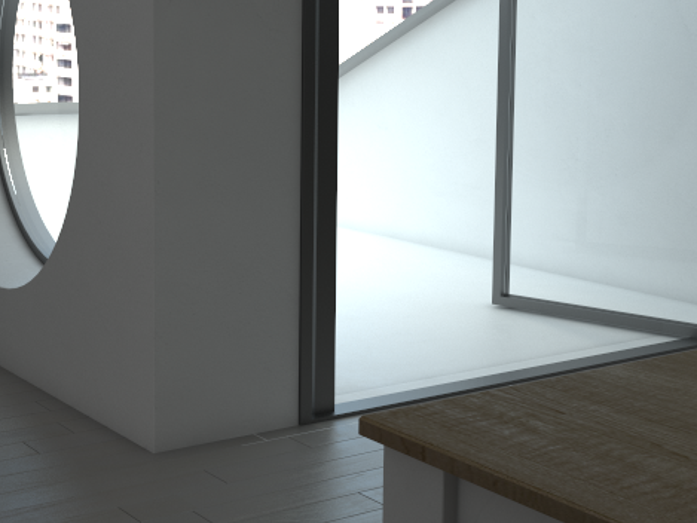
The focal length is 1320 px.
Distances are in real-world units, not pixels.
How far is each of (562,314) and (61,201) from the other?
15233mm

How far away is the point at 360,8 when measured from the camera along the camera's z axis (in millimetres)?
19602

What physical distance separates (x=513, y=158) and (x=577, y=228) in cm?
189

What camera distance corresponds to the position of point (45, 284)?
14.9 feet

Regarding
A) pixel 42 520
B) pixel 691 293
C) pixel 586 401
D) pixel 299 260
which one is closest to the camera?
pixel 586 401

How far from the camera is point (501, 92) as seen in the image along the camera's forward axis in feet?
19.5

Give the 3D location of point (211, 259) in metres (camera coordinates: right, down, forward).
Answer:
(-0.41, -0.01, 3.99)

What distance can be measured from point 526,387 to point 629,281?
25101 mm

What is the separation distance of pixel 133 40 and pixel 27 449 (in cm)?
127

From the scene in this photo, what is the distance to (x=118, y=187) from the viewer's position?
4.02 m

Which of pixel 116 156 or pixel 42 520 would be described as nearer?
pixel 42 520

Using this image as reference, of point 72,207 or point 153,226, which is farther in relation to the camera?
point 72,207

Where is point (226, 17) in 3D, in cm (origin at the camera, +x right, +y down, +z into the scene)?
(-36, -73, 389)

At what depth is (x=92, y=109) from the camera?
162 inches

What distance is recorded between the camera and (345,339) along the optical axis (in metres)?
5.45

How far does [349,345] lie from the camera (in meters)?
5.35

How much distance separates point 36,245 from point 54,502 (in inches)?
74.4

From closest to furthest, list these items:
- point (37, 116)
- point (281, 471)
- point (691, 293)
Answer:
point (281, 471)
point (37, 116)
point (691, 293)

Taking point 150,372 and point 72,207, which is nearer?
point 150,372

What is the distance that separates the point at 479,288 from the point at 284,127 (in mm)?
2667

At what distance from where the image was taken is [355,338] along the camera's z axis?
18.0 feet

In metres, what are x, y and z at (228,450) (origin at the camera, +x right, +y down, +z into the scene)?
(-0.36, 0.57, 4.01)

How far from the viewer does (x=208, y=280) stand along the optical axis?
4.00 meters
